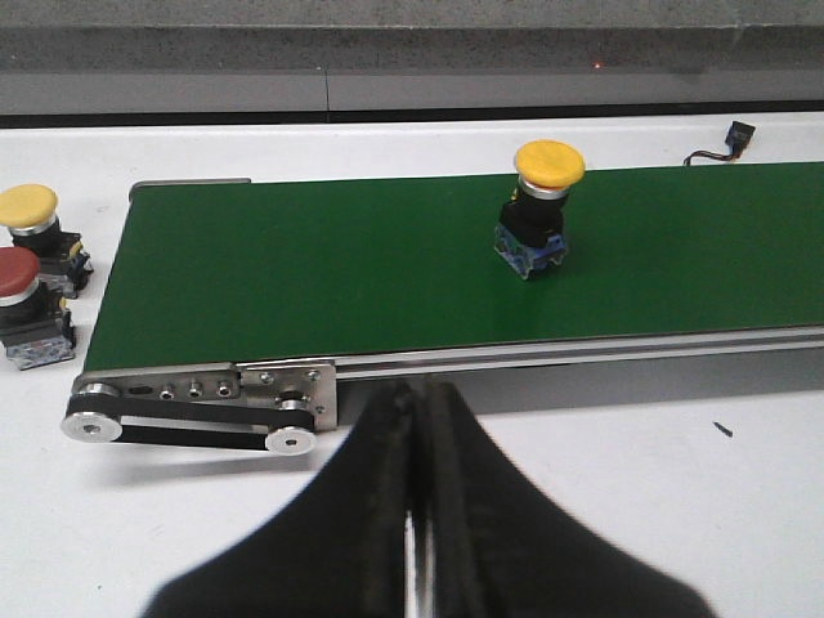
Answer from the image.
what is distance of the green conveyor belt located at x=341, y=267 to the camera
38.2 cm
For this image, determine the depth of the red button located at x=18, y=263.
36.5 cm
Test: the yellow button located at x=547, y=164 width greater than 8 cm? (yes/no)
no
